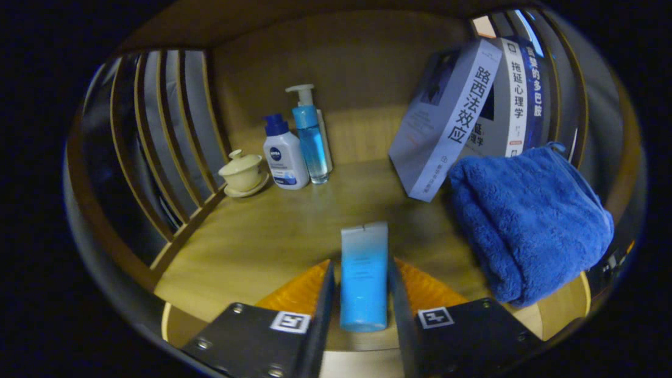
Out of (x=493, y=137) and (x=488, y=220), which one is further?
(x=493, y=137)

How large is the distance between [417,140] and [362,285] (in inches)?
8.44

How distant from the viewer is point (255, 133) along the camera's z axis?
1.213 feet

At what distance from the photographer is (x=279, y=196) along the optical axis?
0.309 metres

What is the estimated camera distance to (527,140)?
15.6 cm

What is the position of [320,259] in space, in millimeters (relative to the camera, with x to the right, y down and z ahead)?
(-17, 80, 190)

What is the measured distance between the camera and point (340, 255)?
0.189 meters

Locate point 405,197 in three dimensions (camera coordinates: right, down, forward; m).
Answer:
(0.092, 0.013, 0.255)

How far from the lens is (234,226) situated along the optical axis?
0.257 meters

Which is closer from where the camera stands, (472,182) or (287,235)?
(472,182)

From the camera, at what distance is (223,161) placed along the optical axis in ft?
1.216

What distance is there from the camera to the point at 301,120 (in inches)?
10.69

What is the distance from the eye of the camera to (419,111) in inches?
10.22

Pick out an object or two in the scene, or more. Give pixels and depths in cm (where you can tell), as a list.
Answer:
- lidded cup (243, 173): 30.2 cm
- wooden table (258, 241): 22.5 cm
- blue towel (530, 226)
- blue tube (364, 277): 12.5 cm

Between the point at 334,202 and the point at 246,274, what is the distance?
15.7 cm

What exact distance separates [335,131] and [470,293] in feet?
1.135

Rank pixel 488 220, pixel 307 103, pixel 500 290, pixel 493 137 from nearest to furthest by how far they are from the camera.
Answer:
pixel 500 290 → pixel 488 220 → pixel 493 137 → pixel 307 103

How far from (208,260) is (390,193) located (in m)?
0.267
